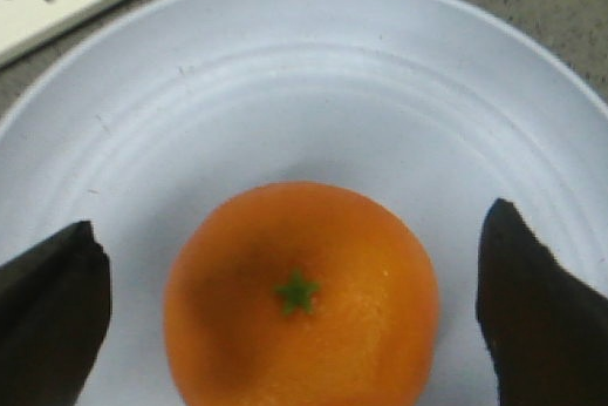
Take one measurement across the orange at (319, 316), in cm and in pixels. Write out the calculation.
Physical span ≈ 7.1 cm
Endpoints: (164, 316), (437, 316)
Span in the image = 437 − 164 = 273 px
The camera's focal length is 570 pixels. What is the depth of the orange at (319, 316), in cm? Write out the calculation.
Depth = focal length × physical span ÷ span in the image = 570 × 7.1 ÷ 273 = 14.8 cm
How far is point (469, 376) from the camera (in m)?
0.189
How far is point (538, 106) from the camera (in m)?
0.199
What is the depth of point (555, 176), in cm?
19.9
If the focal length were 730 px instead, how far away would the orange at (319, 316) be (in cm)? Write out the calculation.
Depth = focal length × physical span ÷ span in the image = 730 × 7.1 ÷ 273 = 19.0 cm
